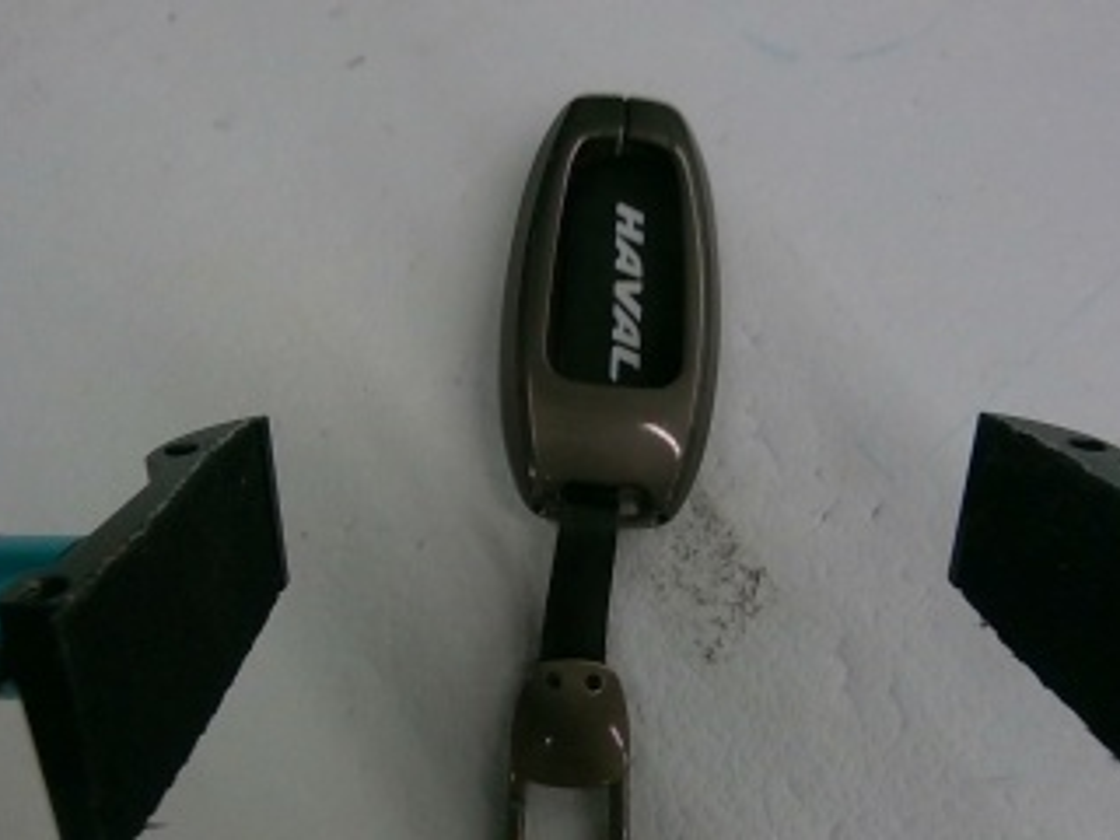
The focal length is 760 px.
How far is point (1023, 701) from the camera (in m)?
0.141
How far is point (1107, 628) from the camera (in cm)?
7.7
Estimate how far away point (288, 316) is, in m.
0.155
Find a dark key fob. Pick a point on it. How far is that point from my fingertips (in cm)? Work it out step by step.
Where the fingertips would meet: at (595, 463), depth ≈ 11.2 cm
Dark key fob: at (610, 295), depth ≈ 14.4 cm
Forward = object depth − fingertip depth = 14.4 − 11.2 = 3.2 cm
Right of the fingertips ≈ 0.5 cm
Down from the fingertips ≈ -3.0 cm
Total distance = √(forward² + right² + down²) = √(3.2² + 0.5² + (-3.0)²) = 4.4 cm
